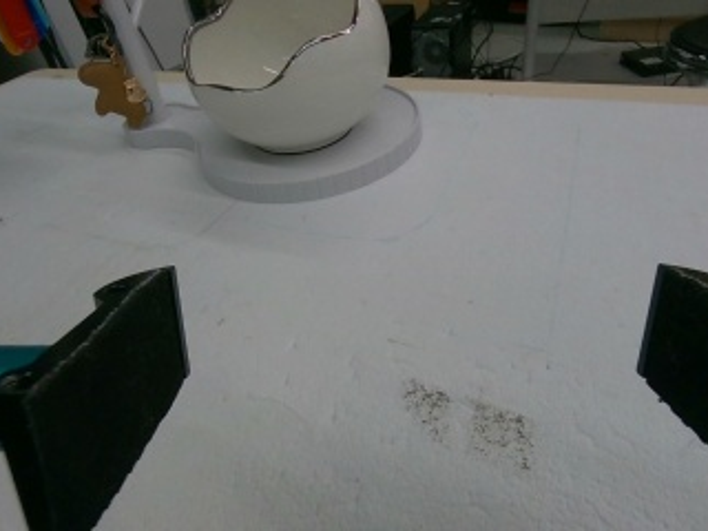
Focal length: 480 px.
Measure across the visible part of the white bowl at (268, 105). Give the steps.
True span ≈ 12.6 cm
Edge pixels: (189, 76), (386, 76)
Apparent span = 386 − 189 = 197 px
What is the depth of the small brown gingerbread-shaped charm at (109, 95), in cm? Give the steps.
True span ≈ 3.8 cm
Edge pixels: (95, 106), (133, 79)
Apparent span = √((133 − 95)² + (106 − 79)²) = 47 px
Distance from the camera = focal length × true span ÷ apparent span = 480 × 3.8 ÷ 47 = 38.8 cm
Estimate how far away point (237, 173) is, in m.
0.32
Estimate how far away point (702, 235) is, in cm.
23.8
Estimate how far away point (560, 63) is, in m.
2.07
